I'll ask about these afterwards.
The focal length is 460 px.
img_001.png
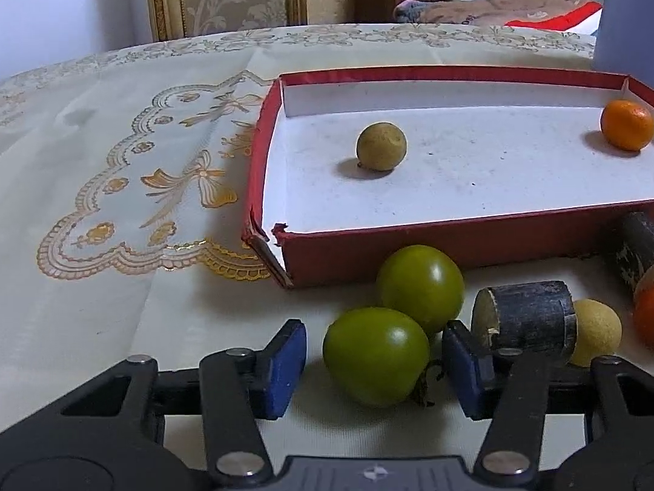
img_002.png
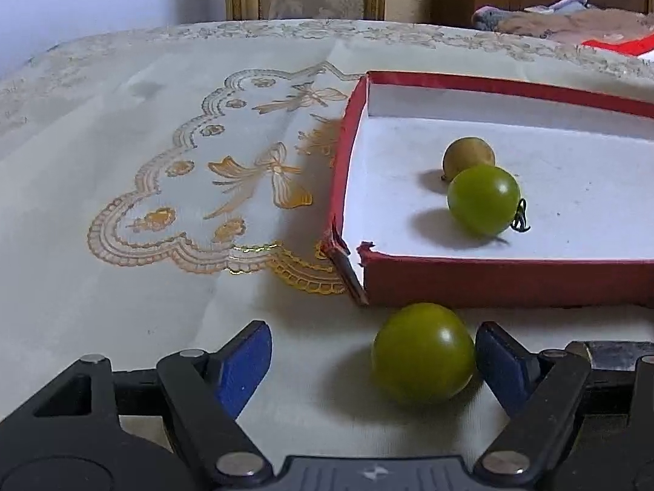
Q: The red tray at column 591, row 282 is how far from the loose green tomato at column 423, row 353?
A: Straight line: 8.1 cm.
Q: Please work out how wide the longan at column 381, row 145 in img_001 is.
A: Around 3.0 cm, I'd say.
